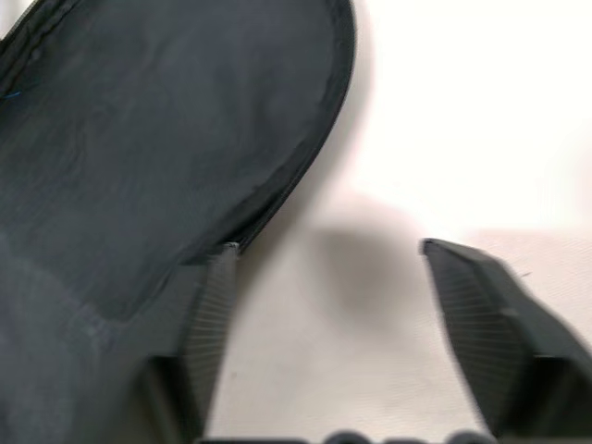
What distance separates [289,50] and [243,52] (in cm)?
2.3

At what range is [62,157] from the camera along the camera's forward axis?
0.18m

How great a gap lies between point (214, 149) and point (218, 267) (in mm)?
88

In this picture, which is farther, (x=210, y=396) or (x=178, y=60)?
(x=178, y=60)

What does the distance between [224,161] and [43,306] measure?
10.1cm

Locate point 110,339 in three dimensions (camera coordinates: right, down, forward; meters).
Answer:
(-0.074, 0.049, 0.149)

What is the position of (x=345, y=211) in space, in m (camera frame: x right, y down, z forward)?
(0.025, -0.005, 0.164)

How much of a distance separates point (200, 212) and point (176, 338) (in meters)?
0.10

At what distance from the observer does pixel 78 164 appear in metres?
0.18

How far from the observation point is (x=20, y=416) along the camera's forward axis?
0.504ft

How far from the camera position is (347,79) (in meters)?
0.15

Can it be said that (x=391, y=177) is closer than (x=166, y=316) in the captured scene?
No

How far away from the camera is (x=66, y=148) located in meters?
0.18

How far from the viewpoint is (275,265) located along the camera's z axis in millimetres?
163

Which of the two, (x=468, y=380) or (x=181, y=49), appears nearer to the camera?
(x=468, y=380)

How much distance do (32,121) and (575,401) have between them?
24.5 cm

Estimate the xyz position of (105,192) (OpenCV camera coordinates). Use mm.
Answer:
(-87, -14, 171)

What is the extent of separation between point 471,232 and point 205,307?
4.58 inches

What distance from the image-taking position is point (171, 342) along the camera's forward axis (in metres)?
0.06

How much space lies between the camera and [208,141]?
0.17 meters

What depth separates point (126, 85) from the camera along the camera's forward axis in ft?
0.65
